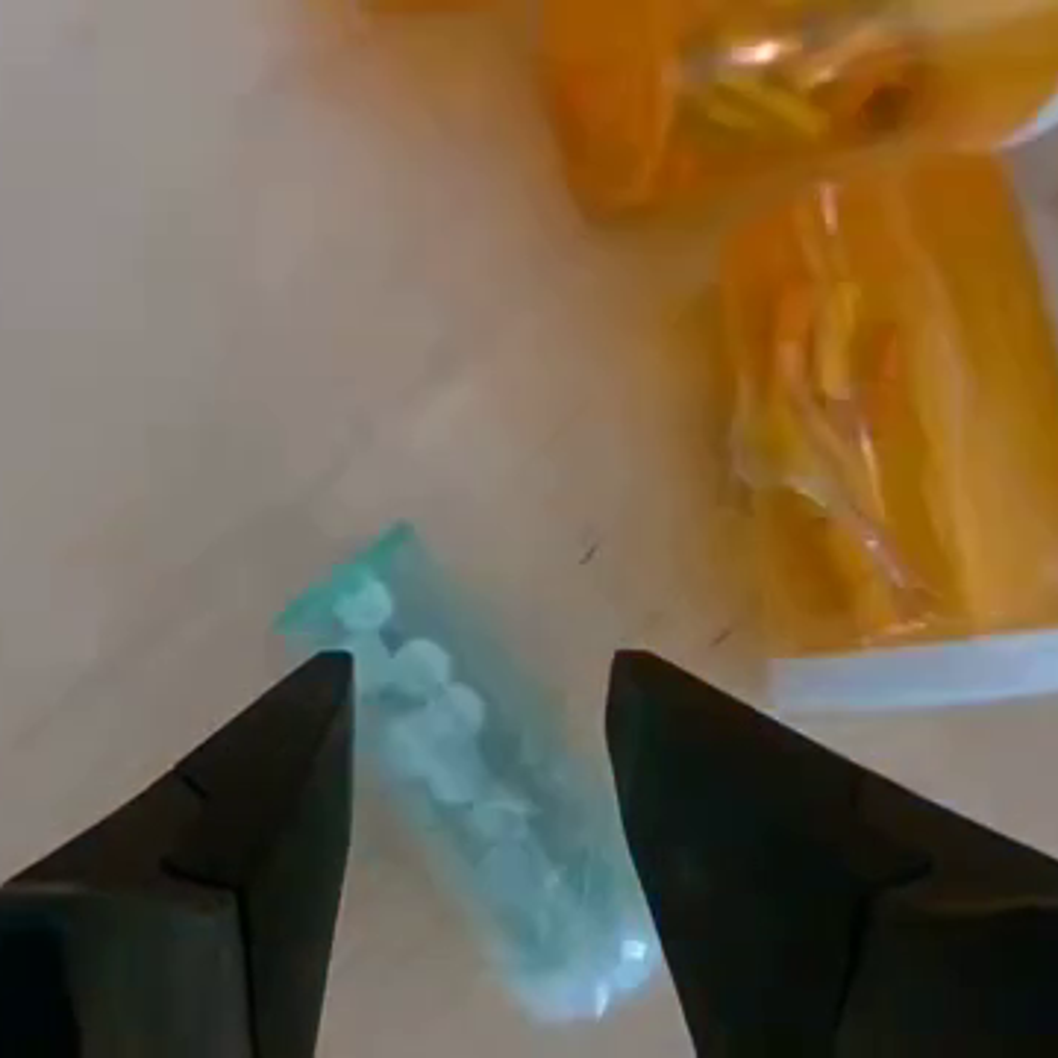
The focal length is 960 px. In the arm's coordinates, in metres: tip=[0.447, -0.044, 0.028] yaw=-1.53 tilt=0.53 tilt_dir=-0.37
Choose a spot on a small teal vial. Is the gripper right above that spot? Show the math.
Small teal vial: at (474, 780)
Where the gripper would land: (416, 701)
Offset right in the image: about 0.009 m
Offset up in the image: about -0.011 m
Image right, in the arm's axes = (cos(yaw), sin(yaw)) = (cos(-1.53), sin(-1.53)) = (0.041, -0.999)
Image up, in the arm's axes = (-sin(yaw), cos(yaw)) = (0.999, 0.041)
Move = offset right * image right + offset up * image up = 0.009 * (0.041, -0.999) + (-0.011) * (0.999, 0.041) = (-0.011, -0.009) m
Goal = tip + move = (0.447, -0.044) + (-0.011, -0.009) = (0.436, -0.053) m
Distance to move = sqrt((-0.011)^2 + (-0.009)^2) = 0.014 m
Lined up (within 0.02 m)? 0.014 < 0.02, so yes
